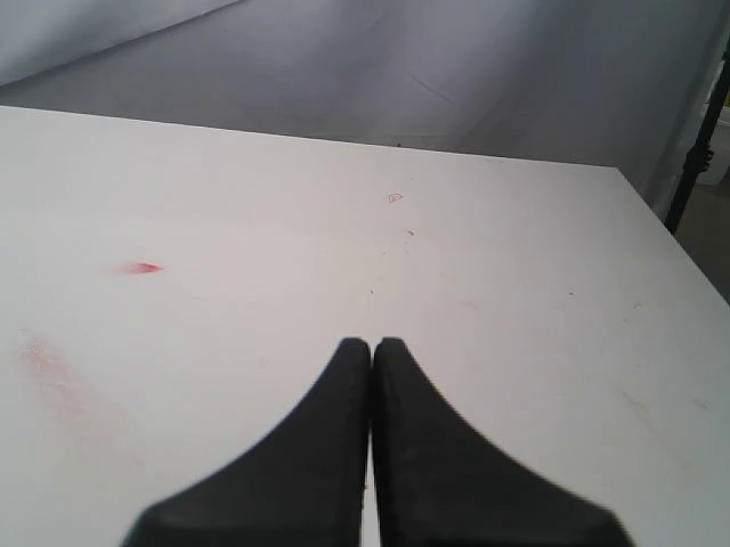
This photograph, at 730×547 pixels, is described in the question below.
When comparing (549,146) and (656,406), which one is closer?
(656,406)

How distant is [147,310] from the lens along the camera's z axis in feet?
1.30

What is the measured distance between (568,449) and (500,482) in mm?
306

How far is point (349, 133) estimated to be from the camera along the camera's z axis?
988mm

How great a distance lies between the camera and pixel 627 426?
0.36 meters

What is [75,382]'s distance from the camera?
0.34 meters

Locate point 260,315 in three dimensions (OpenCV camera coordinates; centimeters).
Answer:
(-7.5, 4.6, 40.5)

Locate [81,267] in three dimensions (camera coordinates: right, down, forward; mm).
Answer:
(-213, 12, 427)

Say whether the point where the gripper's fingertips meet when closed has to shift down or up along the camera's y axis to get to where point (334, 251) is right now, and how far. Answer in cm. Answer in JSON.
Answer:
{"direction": "up", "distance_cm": 3.4}

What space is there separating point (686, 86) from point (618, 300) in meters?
0.66

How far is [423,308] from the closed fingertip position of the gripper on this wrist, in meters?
0.32

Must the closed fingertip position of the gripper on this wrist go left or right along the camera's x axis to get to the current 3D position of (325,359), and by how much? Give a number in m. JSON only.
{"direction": "left", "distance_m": 0.027}

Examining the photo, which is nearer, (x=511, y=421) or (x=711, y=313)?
(x=511, y=421)

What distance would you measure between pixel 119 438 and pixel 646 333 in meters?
0.38

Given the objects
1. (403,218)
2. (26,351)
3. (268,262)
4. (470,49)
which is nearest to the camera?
(26,351)

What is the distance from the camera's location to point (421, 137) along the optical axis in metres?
0.99

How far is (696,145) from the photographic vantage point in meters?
0.94

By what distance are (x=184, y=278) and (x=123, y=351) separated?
3.24 inches

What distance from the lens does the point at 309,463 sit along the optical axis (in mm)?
68

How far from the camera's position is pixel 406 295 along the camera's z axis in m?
0.44

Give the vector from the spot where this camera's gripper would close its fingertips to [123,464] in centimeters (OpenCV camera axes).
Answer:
(-12.7, 7.8, 17.7)

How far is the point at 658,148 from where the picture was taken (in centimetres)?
100.4

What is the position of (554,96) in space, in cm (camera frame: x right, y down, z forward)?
(32.4, -26.3, 95.9)

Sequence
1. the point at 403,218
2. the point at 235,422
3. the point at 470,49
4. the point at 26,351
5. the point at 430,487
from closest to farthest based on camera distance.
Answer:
1. the point at 430,487
2. the point at 235,422
3. the point at 26,351
4. the point at 403,218
5. the point at 470,49

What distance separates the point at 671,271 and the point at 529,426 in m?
0.26

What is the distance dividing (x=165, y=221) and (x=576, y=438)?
1.196ft
